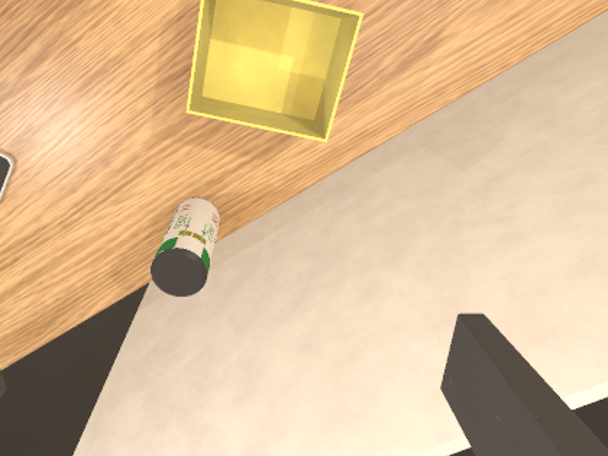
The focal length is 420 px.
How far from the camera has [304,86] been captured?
0.44 m

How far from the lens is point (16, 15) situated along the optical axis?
382mm

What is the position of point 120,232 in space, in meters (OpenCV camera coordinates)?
(-0.228, 0.005, 0.491)

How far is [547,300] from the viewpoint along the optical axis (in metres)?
0.52

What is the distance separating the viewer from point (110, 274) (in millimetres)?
515

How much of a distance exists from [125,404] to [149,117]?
2.059 ft

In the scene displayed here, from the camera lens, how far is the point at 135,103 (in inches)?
16.90

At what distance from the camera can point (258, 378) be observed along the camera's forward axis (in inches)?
26.06

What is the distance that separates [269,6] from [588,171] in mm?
532

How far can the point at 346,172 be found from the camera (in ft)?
3.78

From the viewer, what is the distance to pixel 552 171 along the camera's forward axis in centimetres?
70.9

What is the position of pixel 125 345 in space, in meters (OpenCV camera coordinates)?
(-0.462, 0.301, 1.019)

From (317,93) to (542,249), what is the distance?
36.9 cm
